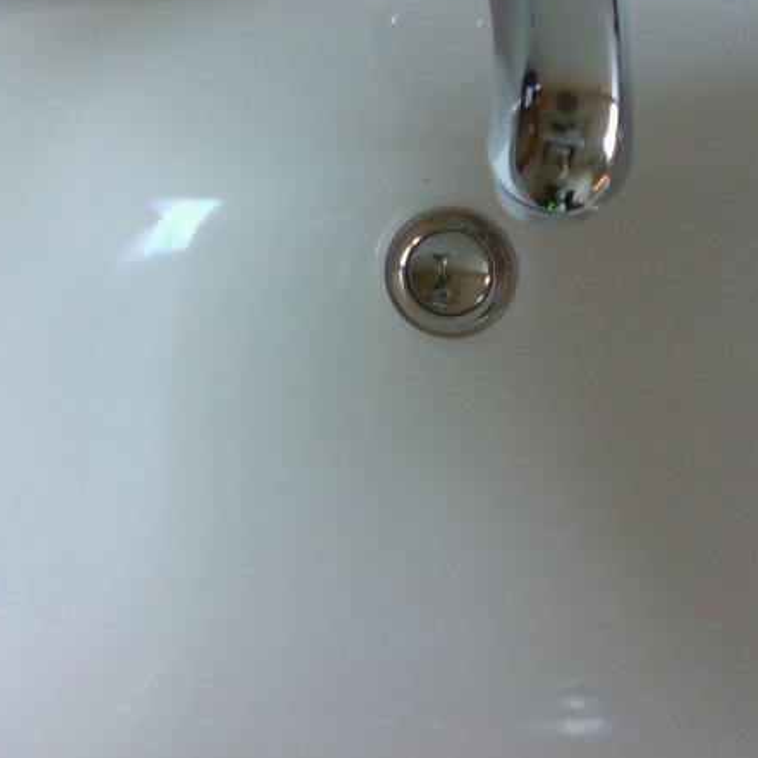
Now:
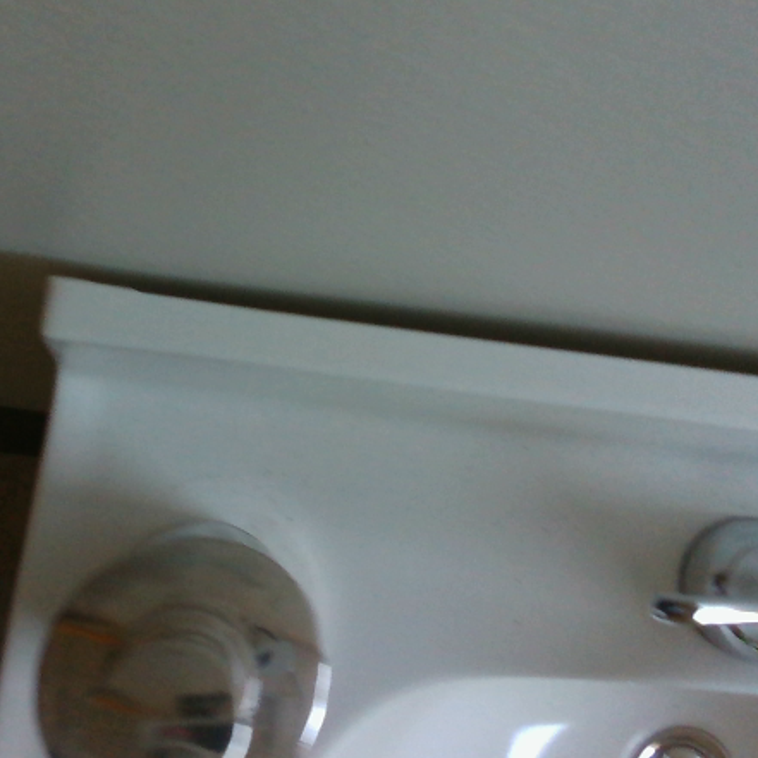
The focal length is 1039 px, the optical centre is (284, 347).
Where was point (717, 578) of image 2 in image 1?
out of view
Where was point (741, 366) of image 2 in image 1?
out of view
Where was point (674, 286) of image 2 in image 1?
out of view
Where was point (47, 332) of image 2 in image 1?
out of view
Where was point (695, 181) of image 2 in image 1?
out of view
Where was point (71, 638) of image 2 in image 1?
out of view
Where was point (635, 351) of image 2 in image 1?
out of view
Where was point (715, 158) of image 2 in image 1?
out of view
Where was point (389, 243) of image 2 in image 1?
out of view
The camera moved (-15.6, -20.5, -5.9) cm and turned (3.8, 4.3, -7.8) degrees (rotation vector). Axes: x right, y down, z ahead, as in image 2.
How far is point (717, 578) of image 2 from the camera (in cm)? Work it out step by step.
In image 1: out of view, so can't triangulate
Estimated depth: about 35.8 cm
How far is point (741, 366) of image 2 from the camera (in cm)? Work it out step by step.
In image 1: out of view, so can't triangulate
Estimated depth: about 34.7 cm
